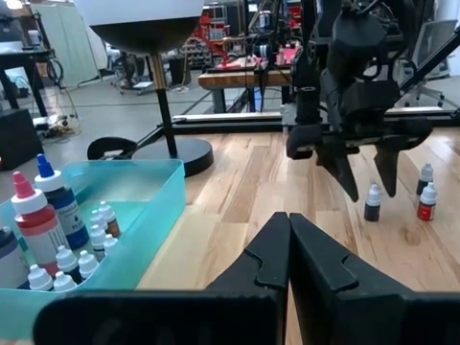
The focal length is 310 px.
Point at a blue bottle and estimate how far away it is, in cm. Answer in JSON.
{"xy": [49, 181], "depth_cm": 34.7}
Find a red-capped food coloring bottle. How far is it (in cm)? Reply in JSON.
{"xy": [34, 218], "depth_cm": 30.9}
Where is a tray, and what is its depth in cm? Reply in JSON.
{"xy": [139, 186], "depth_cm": 48.2}
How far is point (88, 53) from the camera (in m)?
4.74
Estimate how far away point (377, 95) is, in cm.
36.1
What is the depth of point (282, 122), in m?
0.74
